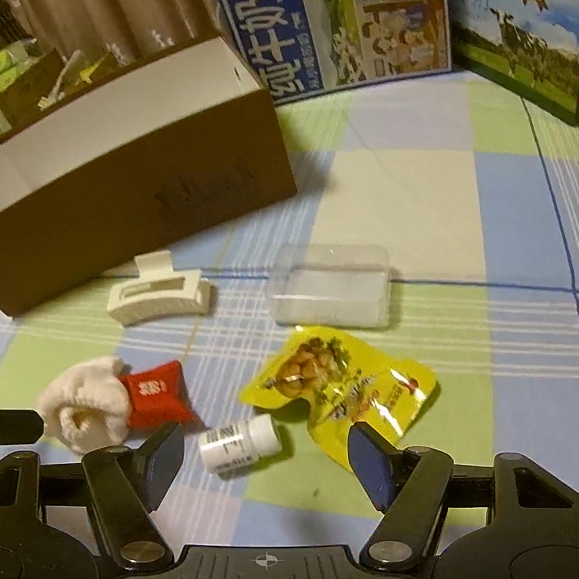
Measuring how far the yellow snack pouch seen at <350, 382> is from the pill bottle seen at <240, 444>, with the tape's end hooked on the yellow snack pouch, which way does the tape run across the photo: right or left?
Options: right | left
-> left
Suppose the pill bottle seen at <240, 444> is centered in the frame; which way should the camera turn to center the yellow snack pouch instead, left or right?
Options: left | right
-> right
